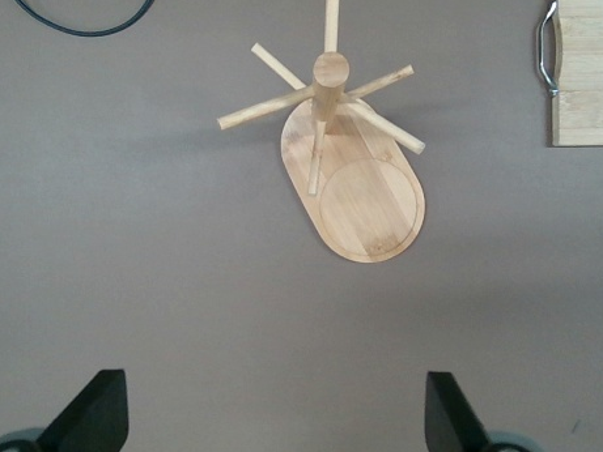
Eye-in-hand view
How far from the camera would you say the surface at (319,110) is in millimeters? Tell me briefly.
The depth is 428 mm.

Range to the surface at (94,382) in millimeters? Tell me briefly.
Approximately 141 mm.

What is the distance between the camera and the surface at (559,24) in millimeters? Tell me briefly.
It's roughly 598 mm from the lens.

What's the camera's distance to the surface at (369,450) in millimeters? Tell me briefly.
Estimated at 652 mm.

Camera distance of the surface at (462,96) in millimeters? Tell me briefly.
About 619 mm from the camera.

